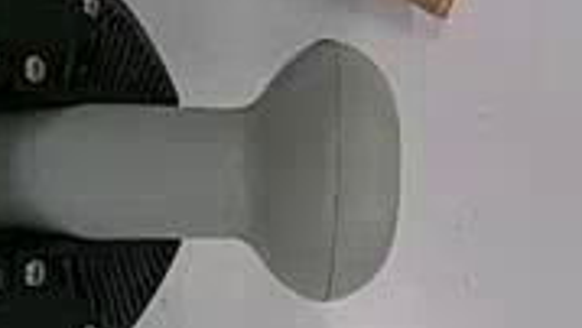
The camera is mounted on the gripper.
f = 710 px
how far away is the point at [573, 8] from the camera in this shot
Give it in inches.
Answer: 15.9 inches
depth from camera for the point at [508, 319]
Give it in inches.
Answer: 15.3 inches
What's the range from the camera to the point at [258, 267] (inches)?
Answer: 12.3 inches
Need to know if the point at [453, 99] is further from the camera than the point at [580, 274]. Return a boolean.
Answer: False
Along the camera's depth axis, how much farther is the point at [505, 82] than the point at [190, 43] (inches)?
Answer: 3.3 inches
